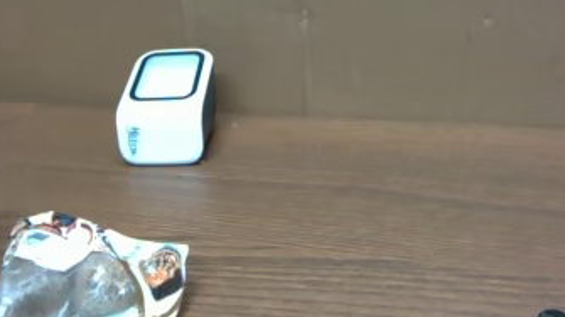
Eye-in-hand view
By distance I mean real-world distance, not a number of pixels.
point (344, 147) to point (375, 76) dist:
10 cm
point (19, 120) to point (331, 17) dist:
43 cm
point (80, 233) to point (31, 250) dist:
3 cm
